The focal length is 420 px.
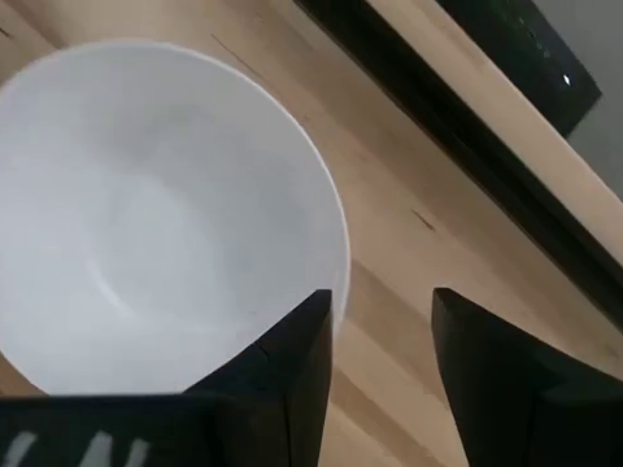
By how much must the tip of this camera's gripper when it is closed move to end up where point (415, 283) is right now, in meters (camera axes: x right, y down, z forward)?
(0.036, 0.008, 0.114)

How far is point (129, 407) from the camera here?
36 mm

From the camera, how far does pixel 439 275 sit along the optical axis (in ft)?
0.719

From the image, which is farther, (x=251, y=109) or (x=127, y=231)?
(x=127, y=231)

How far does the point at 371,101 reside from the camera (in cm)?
20.8

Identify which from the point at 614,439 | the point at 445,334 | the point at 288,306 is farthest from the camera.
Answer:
the point at 288,306

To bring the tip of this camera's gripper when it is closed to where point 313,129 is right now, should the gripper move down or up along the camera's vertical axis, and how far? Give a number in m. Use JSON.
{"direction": "up", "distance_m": 0.072}

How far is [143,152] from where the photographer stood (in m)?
0.226

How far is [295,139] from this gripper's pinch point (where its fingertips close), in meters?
0.118

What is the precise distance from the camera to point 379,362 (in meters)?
0.232

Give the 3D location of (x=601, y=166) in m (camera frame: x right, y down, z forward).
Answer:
(0.146, -0.034, 0.198)

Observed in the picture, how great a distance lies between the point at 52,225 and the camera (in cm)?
21.0

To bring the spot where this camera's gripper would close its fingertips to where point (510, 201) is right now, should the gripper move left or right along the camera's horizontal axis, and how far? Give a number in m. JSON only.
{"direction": "right", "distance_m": 0.082}

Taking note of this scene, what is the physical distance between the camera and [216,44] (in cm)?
21.3

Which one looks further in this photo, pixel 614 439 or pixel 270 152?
pixel 270 152

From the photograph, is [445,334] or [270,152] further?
[270,152]

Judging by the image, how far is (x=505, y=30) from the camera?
7.52 inches

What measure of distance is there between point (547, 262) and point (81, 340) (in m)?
0.236

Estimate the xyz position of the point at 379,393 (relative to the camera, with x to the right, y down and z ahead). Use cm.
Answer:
(3.9, 9.1, 23.5)

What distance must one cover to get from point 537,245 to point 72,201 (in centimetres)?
23.7

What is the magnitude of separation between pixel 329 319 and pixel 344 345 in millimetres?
150

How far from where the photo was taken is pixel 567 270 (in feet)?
0.689

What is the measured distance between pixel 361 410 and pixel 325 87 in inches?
7.02

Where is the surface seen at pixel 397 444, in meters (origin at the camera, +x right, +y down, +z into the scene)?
(0.051, 0.123, 0.240)

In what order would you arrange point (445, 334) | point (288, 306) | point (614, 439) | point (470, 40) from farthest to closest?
point (288, 306) → point (470, 40) → point (445, 334) → point (614, 439)

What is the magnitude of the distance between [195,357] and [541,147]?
0.713ft

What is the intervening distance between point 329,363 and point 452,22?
0.176m
